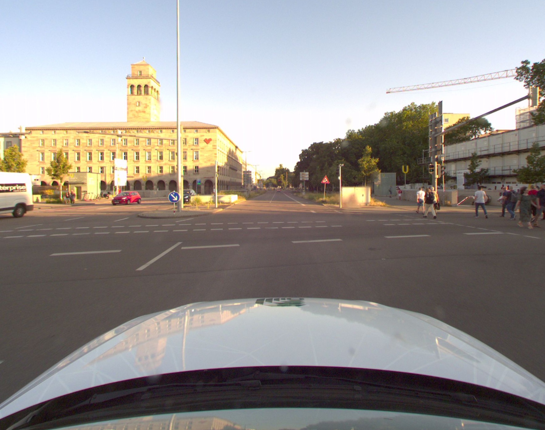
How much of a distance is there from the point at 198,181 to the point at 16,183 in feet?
196

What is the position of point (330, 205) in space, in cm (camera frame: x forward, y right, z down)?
(2782, 547, -90)

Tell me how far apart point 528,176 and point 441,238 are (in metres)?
29.4

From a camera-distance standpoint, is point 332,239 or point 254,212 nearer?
point 332,239

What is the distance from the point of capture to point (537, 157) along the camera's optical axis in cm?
2905

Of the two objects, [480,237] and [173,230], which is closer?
[480,237]

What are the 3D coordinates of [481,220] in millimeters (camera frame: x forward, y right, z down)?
(14901, 10511, 258)

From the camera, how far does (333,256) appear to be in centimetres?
694

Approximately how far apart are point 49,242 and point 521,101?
64.4 ft

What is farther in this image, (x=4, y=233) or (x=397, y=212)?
(x=397, y=212)

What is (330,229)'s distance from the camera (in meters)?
11.6

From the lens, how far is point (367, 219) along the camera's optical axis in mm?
15738

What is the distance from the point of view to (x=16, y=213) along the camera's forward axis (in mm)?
18034

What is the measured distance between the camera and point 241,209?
22598mm

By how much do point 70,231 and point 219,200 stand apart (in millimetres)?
15262

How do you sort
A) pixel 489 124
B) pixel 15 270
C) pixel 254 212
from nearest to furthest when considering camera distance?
pixel 15 270 → pixel 254 212 → pixel 489 124

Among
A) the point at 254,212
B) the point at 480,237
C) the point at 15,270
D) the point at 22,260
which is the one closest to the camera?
the point at 15,270

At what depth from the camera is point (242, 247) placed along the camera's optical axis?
8353 millimetres

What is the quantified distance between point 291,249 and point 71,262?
5.05 metres

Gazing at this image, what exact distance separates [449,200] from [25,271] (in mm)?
30691

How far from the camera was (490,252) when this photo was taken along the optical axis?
7.02 meters

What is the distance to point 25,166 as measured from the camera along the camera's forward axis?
31560 millimetres

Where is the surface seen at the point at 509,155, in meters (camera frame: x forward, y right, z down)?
(36.58, 29.92, -7.48)
